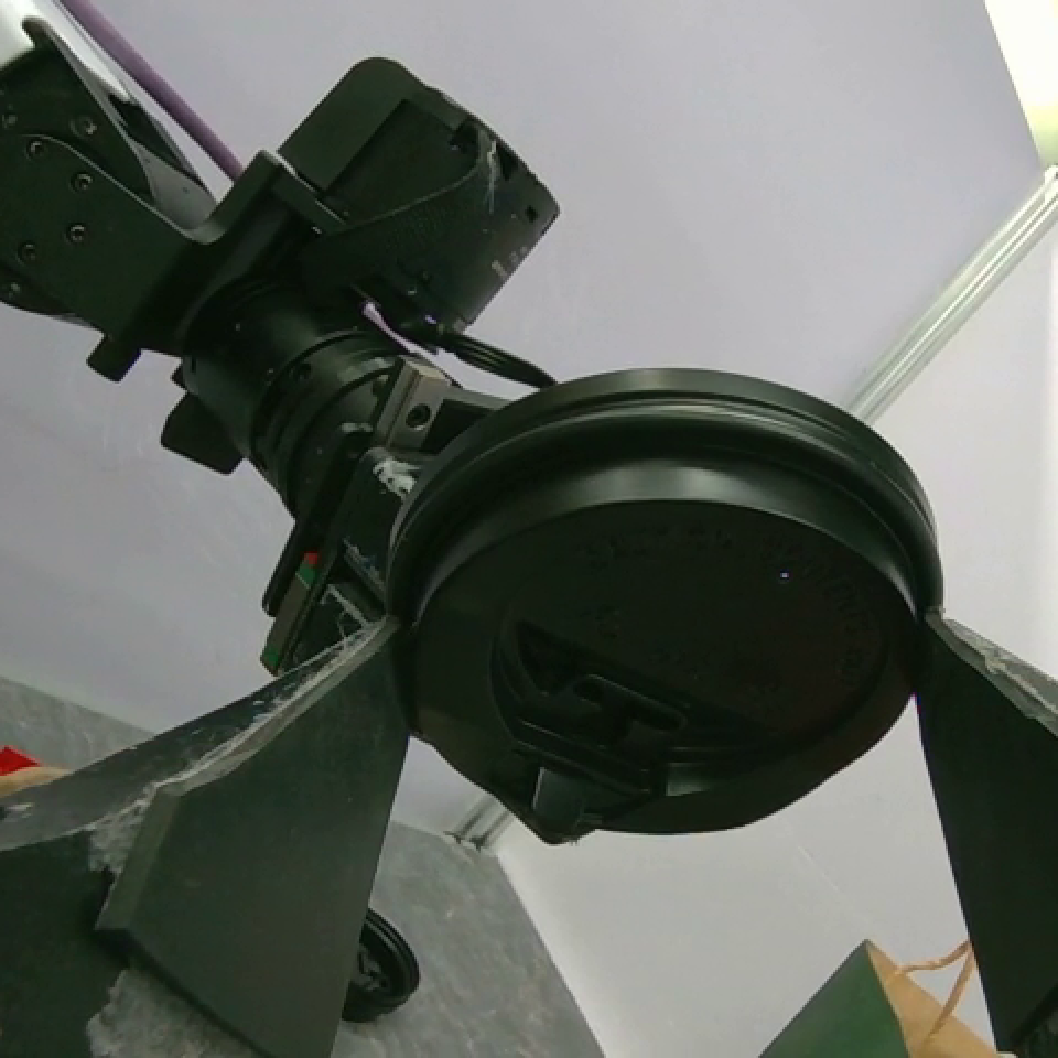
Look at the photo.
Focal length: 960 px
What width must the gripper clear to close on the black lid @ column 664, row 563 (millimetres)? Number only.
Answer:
79
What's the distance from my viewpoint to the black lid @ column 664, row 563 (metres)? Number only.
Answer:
0.131
